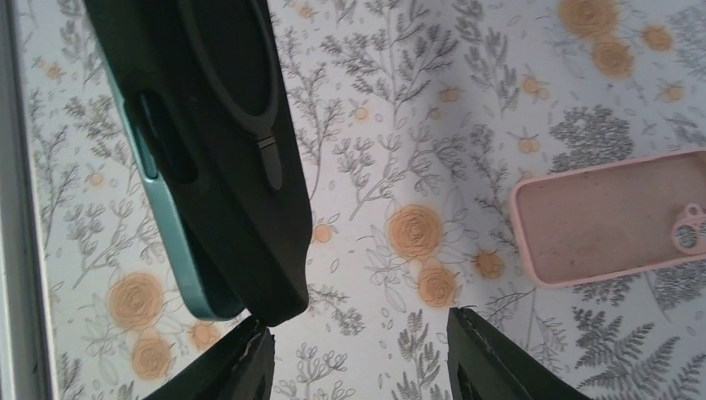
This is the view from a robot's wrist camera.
1. is the camera less than 40 cm away from the point at x=500, y=113
(yes/no)
yes
2. is the camera less than 4 cm away from the point at x=215, y=166
(yes/no)
no
3. is the camera less than 20 cm away from the point at x=332, y=234
(yes/no)
no
4. is the camera less than 30 cm away from the point at x=570, y=214
(yes/no)
yes
